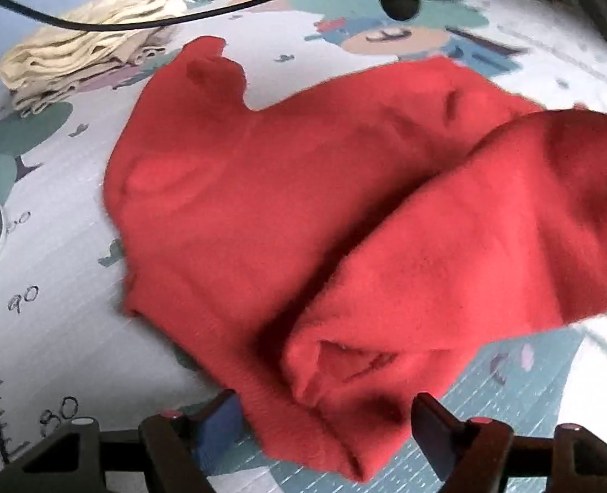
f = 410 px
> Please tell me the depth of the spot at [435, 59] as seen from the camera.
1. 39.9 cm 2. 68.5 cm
1
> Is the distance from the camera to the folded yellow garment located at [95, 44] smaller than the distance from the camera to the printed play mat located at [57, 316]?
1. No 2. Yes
1
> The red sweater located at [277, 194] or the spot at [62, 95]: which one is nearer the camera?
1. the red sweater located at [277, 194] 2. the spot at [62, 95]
1
